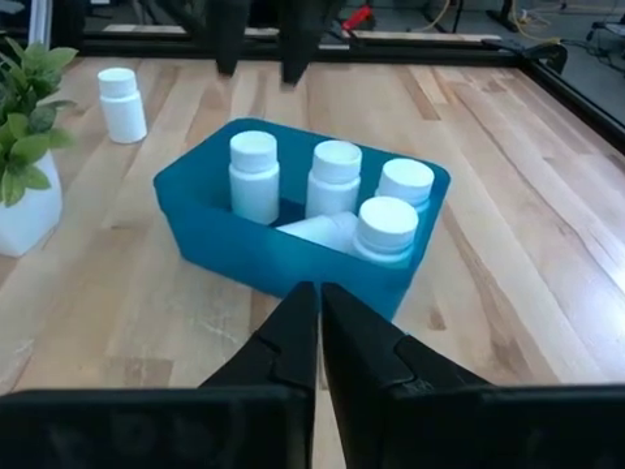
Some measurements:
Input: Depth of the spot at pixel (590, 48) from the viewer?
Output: 3593 millimeters
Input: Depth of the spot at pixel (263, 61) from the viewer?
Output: 668 millimeters
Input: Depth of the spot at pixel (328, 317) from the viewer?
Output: 90 millimeters
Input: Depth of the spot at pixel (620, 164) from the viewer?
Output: 477 millimeters
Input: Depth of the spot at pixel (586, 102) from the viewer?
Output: 569 millimeters
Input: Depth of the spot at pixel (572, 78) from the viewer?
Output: 3159 millimeters
